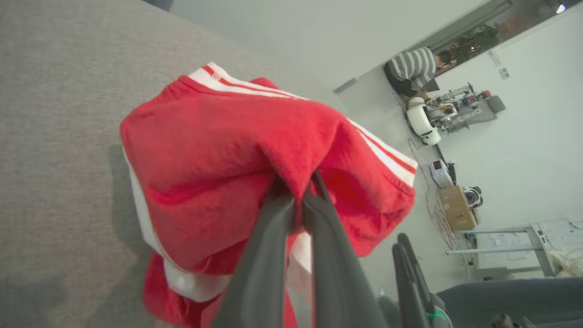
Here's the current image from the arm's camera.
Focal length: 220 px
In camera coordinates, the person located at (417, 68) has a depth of 2832 millimeters.
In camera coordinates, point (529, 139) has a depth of 2912 millimeters.
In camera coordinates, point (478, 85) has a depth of 3302 millimeters.
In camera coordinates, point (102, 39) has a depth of 200 millimeters.
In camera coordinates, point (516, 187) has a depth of 2967 millimeters.
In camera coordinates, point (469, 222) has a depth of 2767 millimeters.
